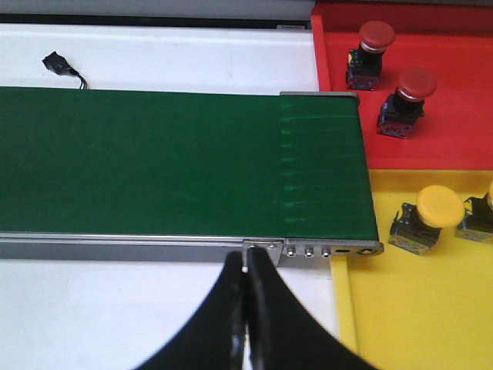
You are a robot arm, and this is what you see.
how far is the hand from the red button at (377, 34) at the finger tips
Use millimeters. Leave out the unit. 362
Which side of the fingers is the yellow tray at (413, 311) on, and how far over? Use millimeters. 147 to the right
how far r the fingers from the yellow button at (439, 204)
Use millimeters. Leave out the unit. 240
How far is it, along the gripper's heading, from the fingertips to the yellow tray at (413, 311)? Use millimeters. Leave out the unit. 172
